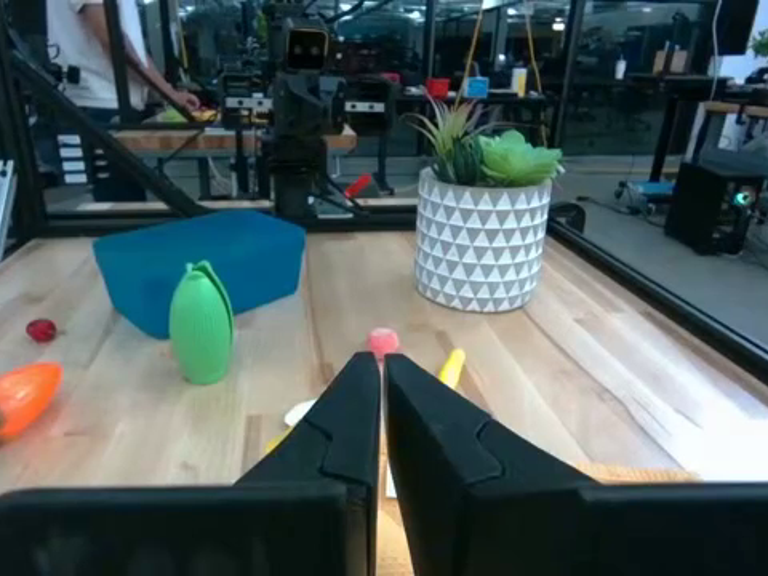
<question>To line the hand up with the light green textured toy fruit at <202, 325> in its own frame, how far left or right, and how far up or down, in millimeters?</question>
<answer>113 left / 106 down</answer>
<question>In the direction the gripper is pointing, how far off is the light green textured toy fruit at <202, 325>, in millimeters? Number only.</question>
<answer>249</answer>
